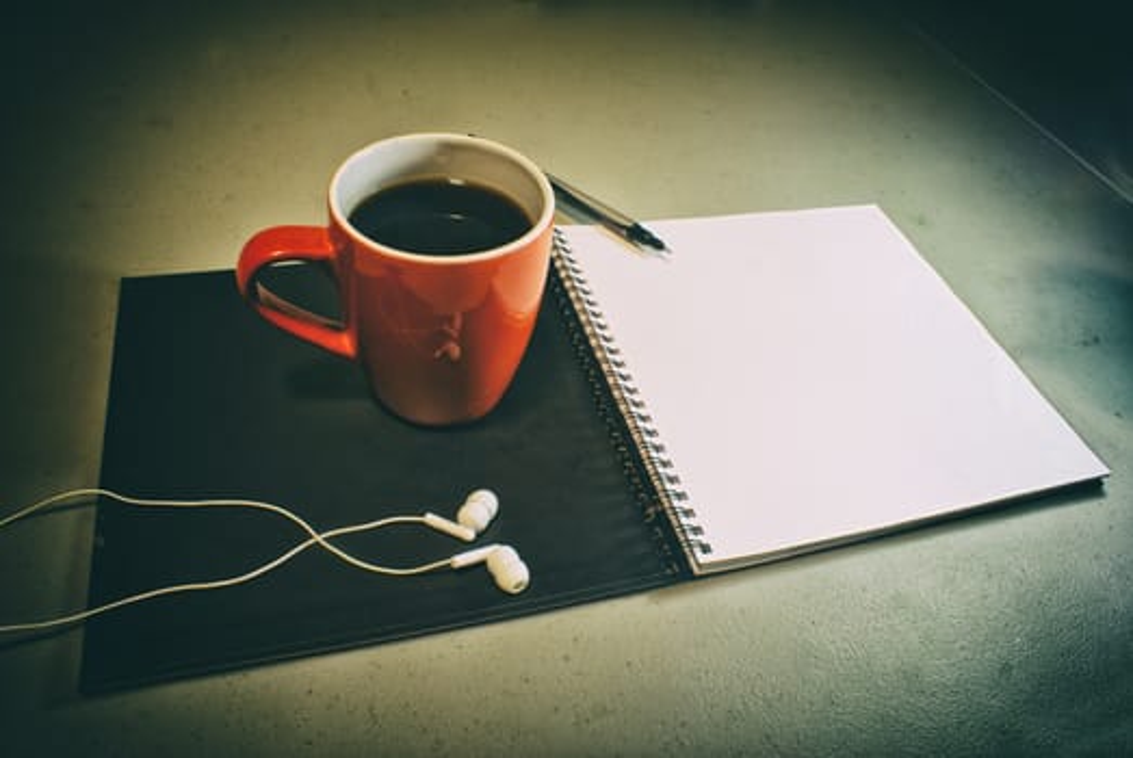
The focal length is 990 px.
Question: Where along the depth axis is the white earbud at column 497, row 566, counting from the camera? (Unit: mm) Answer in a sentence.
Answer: The camera is 351 mm from the white earbud at column 497, row 566.

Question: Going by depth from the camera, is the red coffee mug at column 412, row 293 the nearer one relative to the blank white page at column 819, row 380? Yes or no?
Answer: Yes.

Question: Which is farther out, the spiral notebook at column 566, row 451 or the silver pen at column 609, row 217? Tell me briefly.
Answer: Probably the silver pen.

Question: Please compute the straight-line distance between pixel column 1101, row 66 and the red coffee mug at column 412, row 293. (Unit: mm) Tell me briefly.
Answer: Roughly 501 mm in a straight line.

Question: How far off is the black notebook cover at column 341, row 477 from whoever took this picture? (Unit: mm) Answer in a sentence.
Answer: Its depth is about 373 mm.

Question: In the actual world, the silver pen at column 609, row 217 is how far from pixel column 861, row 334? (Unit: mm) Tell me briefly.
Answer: Roughly 132 mm in a straight line.

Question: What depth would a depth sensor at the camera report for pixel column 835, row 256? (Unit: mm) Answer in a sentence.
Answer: I'd say 490 mm.

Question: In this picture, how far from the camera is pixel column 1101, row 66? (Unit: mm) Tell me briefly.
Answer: Roughly 609 mm.

